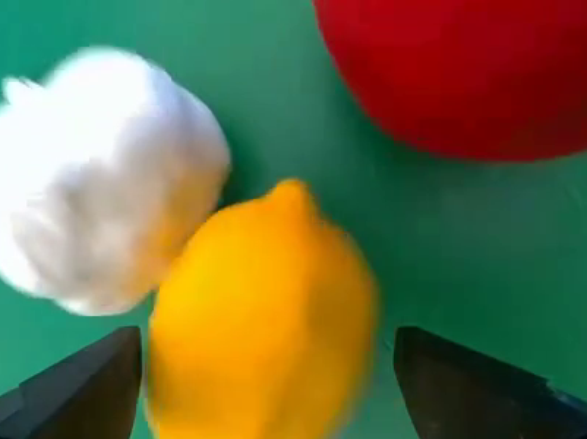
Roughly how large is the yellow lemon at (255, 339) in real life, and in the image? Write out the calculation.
Actual size ≈ 5.7 cm
Endpoints: (151, 427), (359, 253)
Size in the image = √((359 - 151)² + (427 - 253)²) = 271 px
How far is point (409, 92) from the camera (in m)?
0.079
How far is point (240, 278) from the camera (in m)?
0.089
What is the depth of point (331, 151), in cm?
12.7
